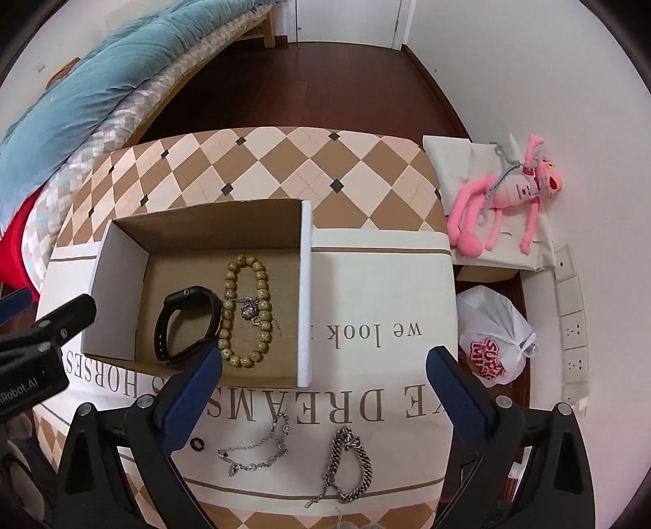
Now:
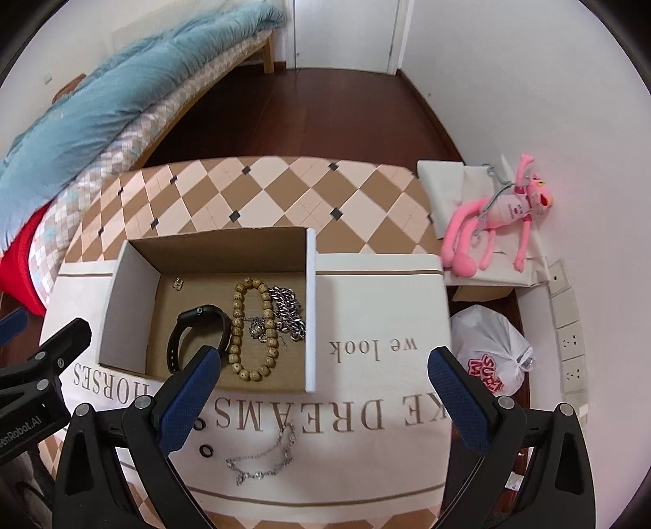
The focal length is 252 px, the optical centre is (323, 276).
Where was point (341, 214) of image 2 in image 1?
[341, 186]
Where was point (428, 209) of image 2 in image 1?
[436, 184]
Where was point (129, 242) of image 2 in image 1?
[113, 221]
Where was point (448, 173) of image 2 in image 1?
[454, 149]
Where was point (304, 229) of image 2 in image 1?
[299, 201]
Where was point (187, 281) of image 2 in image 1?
[176, 261]
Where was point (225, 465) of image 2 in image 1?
[216, 456]
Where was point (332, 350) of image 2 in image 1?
[330, 335]
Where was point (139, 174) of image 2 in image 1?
[130, 150]
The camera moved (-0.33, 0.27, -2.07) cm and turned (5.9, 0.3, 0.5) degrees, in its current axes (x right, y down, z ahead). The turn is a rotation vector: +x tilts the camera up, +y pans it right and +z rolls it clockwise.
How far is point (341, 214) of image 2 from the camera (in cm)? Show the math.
Same point in image 1: (341, 186)
Lens distortion: small
Without the rotation = (341, 186) rotated by (-5.9, -0.3, -0.5) degrees = (338, 214)
Shift in x = 338 - 341 = -3 px, too small to triangulate
Depth ≈ 29.0 cm
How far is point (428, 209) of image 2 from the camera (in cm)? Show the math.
Same point in image 1: (436, 184)
Lens distortion: too large to triangulate
Depth ≈ 30.2 cm
